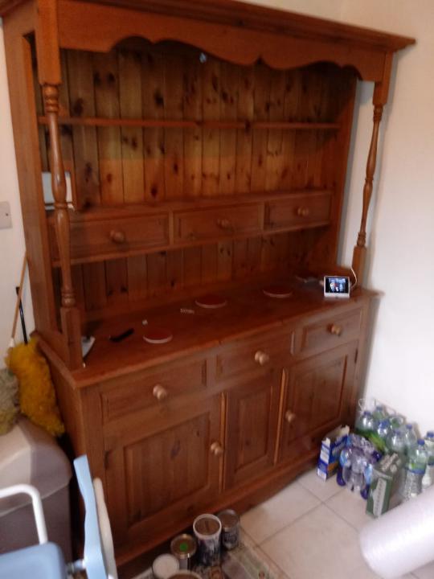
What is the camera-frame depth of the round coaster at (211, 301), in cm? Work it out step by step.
Opposite edges: (195, 301), (227, 301)
Real size across the line of sight ≈ 13.4 cm
Size in pixels = 227 - 195 = 32 px
Focal length ≈ 470 px
Distance from the camera = focal length × real size / size in pixels = 470 × 13.4 / 32 = 196.8 cm
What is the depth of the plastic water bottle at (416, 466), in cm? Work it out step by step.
Opposite edges: (420, 439), (411, 497)
Real size across the line of sight ≈ 25.6 cm
Size in pixels = √((420 - 411)² + (497 - 439)²) = 59 px
Distance from the camera = focal length × real size / size in pixels = 470 × 25.6 / 59 = 203.9 cm
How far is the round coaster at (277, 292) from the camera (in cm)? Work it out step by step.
Opposite edges: (263, 291), (292, 293)
Real size across the line of sight ≈ 13.4 cm
Size in pixels = √((292 - 263)² + (293 - 291)²) = 29 px
Distance from the camera = focal length × real size / size in pixels = 470 × 13.4 / 29 = 217.2 cm
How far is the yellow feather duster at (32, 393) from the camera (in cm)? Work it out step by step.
Opposite edges: (30, 339), (59, 436)
Real size across the line of sight ≈ 34.3 cm
Size in pixels = √((59 - 30)² + (436 - 339)²) = 101 px
Distance from the camera = focal length × real size / size in pixels = 470 × 34.3 / 101 = 159.6 cm
